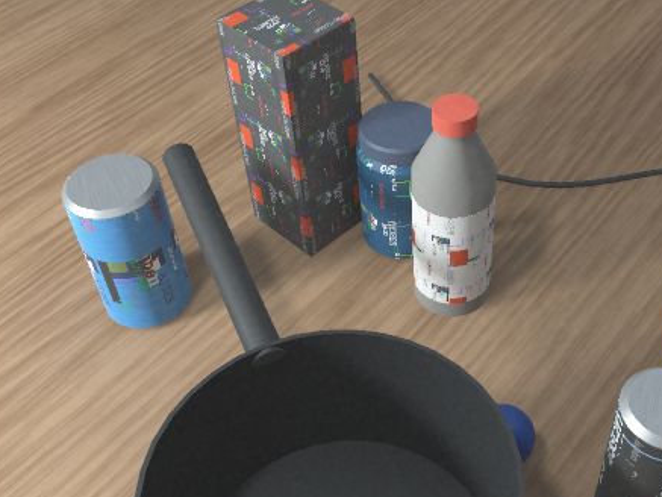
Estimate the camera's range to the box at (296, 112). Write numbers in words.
Sixty-five centimetres.
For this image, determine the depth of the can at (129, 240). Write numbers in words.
Sixty-four centimetres.
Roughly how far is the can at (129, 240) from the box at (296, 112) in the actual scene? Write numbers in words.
Fourteen centimetres.
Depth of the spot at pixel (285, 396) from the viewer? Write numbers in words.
Fifty-seven centimetres.
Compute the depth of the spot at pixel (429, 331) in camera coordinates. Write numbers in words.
Sixty-eight centimetres.
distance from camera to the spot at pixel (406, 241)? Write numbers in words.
Seventy-one centimetres.
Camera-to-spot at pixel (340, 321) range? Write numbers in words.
Sixty-nine centimetres.
